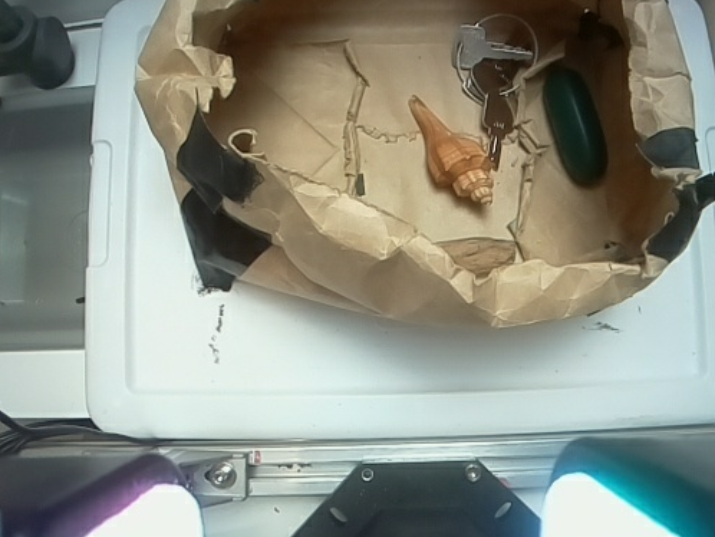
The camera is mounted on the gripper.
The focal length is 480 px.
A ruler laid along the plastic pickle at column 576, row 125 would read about 8 cm.
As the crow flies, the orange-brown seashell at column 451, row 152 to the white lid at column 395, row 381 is 14 cm.
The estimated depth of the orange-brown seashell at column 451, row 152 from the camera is 27 cm.
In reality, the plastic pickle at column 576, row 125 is 3 cm wide.
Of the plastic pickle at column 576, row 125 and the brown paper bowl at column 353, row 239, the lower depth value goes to the brown paper bowl.
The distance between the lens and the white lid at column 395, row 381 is 29 cm.
